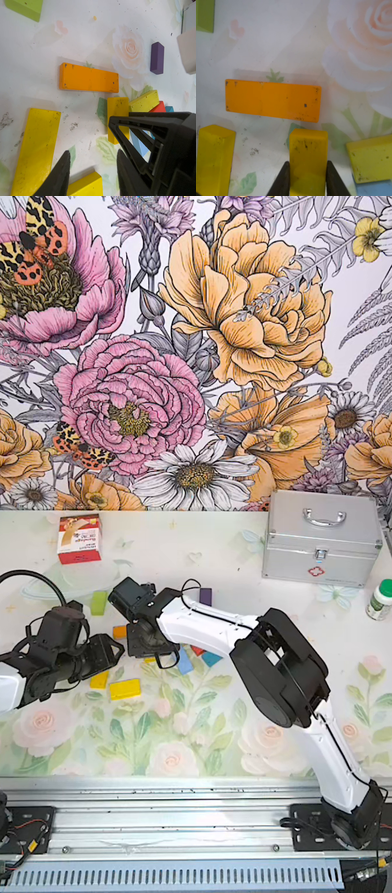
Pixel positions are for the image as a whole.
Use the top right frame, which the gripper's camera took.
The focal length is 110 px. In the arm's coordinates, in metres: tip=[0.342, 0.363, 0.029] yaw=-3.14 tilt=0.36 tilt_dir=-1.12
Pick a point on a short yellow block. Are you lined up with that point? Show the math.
Short yellow block: pixel (307, 149)
Going straight down, the gripper lands at: (308, 164)
Error right in the picture ≈ 0.001 m
Error up in the picture ≈ 0.018 m
Picture right, in the arm's axes = (cos(yaw), sin(yaw)) = (cos(-3.14), sin(-3.14)) = (-1.000, -0.002)
Picture up, in the arm's axes = (-sin(yaw), cos(yaw)) = (0.002, -1.000)
Move = error right × picture right + error up × picture up = 0.001 × (-1.000, -0.002) + 0.018 × (0.002, -1.000) = (-0.001, -0.018) m
Goal = tip + move = (0.342, 0.363) + (-0.001, -0.018) = (0.341, 0.345) m
Length of the move = √((-0.001)² + (-0.018)²) = 0.018 m
Lined up (within 0.02 m)? 0.018 < 0.02, so yes
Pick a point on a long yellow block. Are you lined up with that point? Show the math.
Long yellow block: pixel (214, 158)
Going straight down, the gripper lands at: (308, 164)
Error right in the picture ≈ -0.096 m
Error up in the picture ≈ -0.006 m (as if seen from straight overhead; perspective puts the point's pixel above the landing spot)
Picture right, in the arm's axes = (cos(yaw), sin(yaw)) = (cos(-3.14), sin(-3.14)) = (-1.000, -0.002)
Picture up, in the arm's axes = (-sin(yaw), cos(yaw)) = (0.002, -1.000)
Move = error right × picture right + error up × picture up = -0.096 × (-1.000, -0.002) + (-0.006) × (0.002, -1.000) = (0.096, 0.006) m
Goal = tip + move = (0.342, 0.363) + (0.096, 0.006) = (0.438, 0.369) m
Length of the move = √(0.096² + 0.006²) = 0.096 m
Lined up (within 0.02 m)? 0.096 ≥ 0.02, so no
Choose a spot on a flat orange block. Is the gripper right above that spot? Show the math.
Flat orange block: pixel (272, 100)
Going straight down, the gripper lands at: (308, 164)
Error right in the picture ≈ -0.032 m
Error up in the picture ≈ 0.050 m
Picture right, in the arm's axes = (cos(yaw), sin(yaw)) = (cos(-3.14), sin(-3.14)) = (-1.000, -0.002)
Picture up, in the arm's axes = (-sin(yaw), cos(yaw)) = (0.002, -1.000)
Move = error right × picture right + error up × picture up = -0.032 × (-1.000, -0.002) + 0.050 × (0.002, -1.000) = (0.032, -0.050) m
Goal = tip + move = (0.342, 0.363) + (0.032, -0.050) = (0.374, 0.313) m
Length of the move = √(0.032² + (-0.050)²) = 0.059 m
Lined up (within 0.02 m)? 0.059 ≥ 0.02, so no
